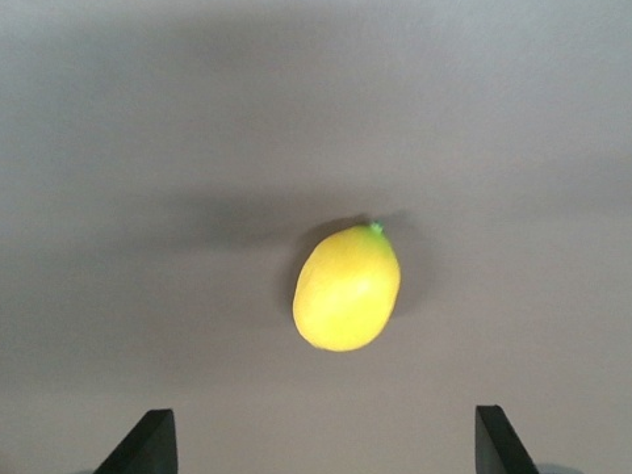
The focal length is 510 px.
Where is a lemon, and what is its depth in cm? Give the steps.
Pixel: (350, 279)
Opposite edges: (334, 351), (360, 225)
Span in the image = sqrt((360 - 334)^2 + (351 - 225)^2) = 129 px
Physical span ≈ 8.1 cm
Distance = focal length * physical span / span in the image = 510 * 8.1 / 129 = 32.0 cm
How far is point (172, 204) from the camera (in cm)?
34.3
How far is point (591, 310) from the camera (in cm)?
37.6
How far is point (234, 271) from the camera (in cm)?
36.4
